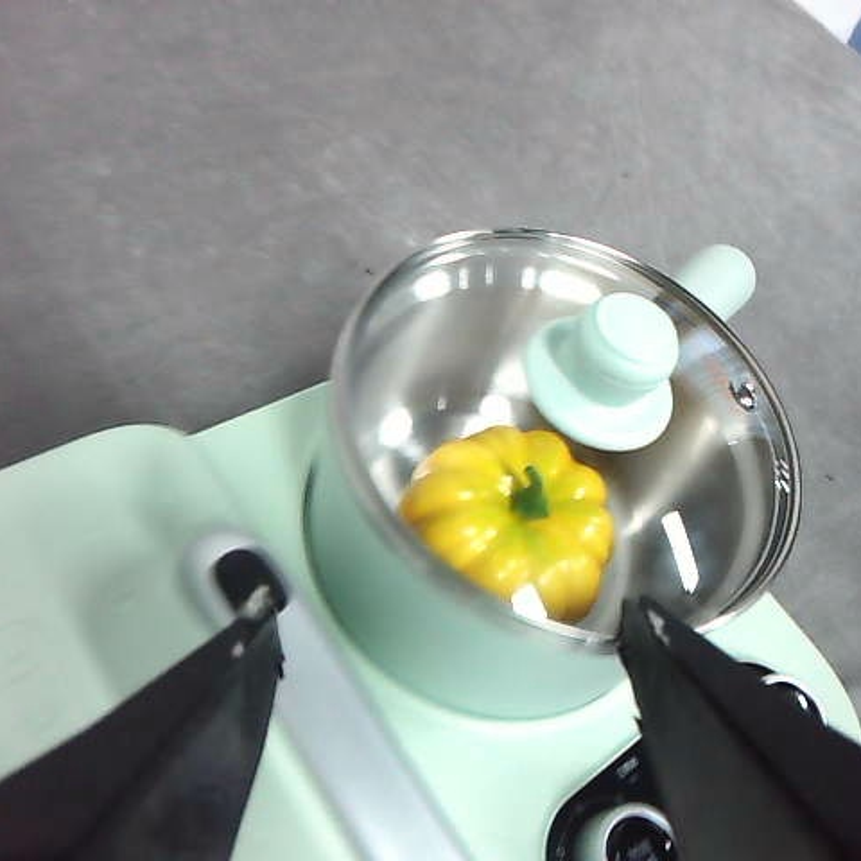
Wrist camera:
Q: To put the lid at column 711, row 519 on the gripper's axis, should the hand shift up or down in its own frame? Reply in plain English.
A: For pointing at the lid at column 711, row 519, the required vertical shift in the gripper's own frame is down.
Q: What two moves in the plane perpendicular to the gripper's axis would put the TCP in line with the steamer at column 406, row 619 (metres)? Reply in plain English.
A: Aligning the claw with the steamer at column 406, row 619 in gripper coordinates takes 0.016 m left and 0.072 m down.
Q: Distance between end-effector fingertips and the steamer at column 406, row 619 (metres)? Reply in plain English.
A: The steamer at column 406, row 619 sits 0.133 m from the gripper's fingertips.
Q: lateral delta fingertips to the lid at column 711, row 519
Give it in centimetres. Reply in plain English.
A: Relative to the jaws, the side-to-side position of the lid at column 711, row 519 is 8.9 cm right.
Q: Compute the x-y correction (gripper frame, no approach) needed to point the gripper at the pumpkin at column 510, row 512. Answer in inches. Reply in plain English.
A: To center the pumpkin at column 510, row 512 on the tool axis, the gripper moves 0.7 in right and 2.2 in down.
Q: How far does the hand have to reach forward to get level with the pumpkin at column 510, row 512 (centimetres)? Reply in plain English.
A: Moving straight along its axis, the tool tip reaches the level of the pumpkin at column 510, row 512 after 15.1 cm.
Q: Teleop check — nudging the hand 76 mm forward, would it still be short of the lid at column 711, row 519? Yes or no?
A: yes
